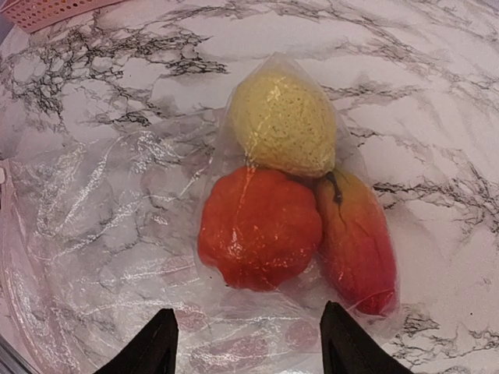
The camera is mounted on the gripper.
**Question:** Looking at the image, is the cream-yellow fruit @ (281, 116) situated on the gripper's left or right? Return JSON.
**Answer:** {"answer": "right"}

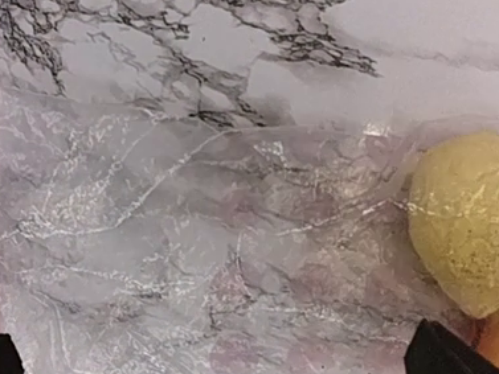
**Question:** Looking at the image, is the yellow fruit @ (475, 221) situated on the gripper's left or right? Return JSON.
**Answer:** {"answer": "right"}

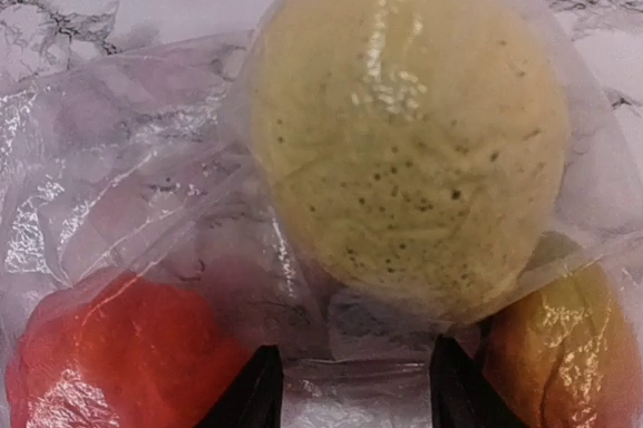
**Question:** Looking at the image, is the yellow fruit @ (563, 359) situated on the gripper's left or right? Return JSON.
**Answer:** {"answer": "right"}

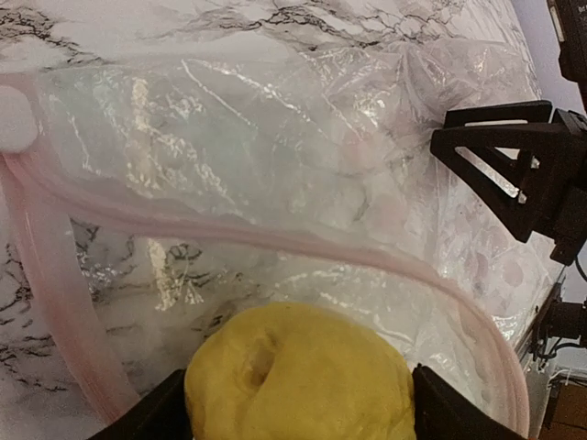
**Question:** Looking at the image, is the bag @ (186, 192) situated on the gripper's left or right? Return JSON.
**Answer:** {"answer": "left"}

